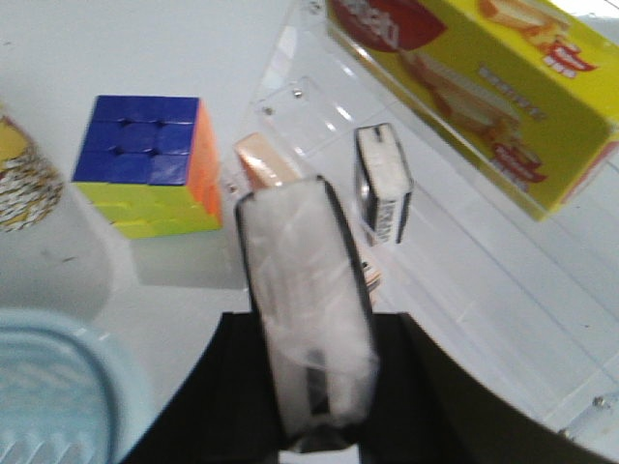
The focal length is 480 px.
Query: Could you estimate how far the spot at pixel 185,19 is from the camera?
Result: Approximately 57.8 cm.
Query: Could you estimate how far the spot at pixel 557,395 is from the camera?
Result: Approximately 37.0 cm.
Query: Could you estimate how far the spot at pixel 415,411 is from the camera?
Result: Approximately 8.4 cm.
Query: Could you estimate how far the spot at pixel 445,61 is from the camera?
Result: Approximately 25.7 cm.
